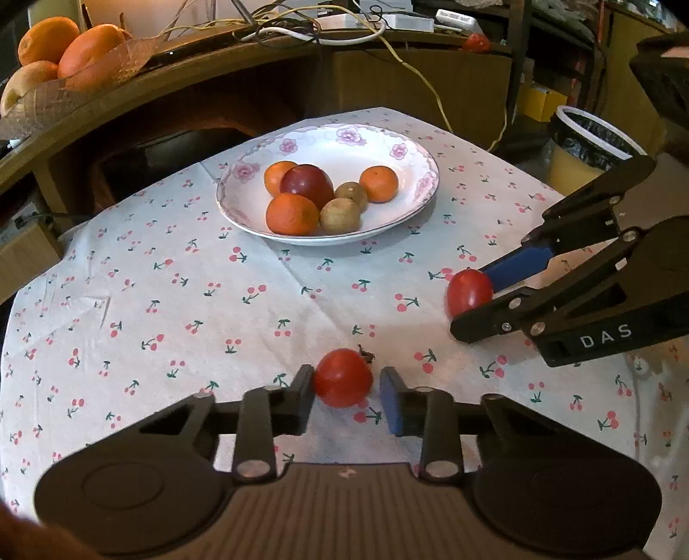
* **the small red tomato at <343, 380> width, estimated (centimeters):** 2.7
